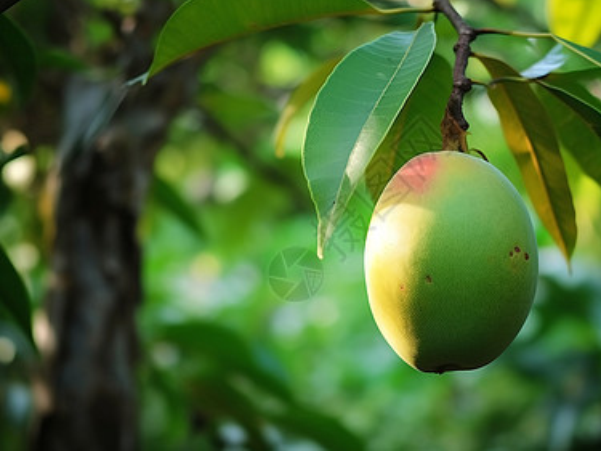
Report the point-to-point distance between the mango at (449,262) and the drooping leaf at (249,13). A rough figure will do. 7 in
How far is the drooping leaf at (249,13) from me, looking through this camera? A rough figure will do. 29 in
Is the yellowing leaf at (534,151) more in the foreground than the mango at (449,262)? nope
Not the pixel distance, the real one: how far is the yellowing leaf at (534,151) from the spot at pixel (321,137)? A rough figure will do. 6 in
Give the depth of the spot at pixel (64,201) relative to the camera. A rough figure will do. 44 in
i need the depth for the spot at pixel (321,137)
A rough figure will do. 26 in
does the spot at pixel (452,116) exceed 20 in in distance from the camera yep
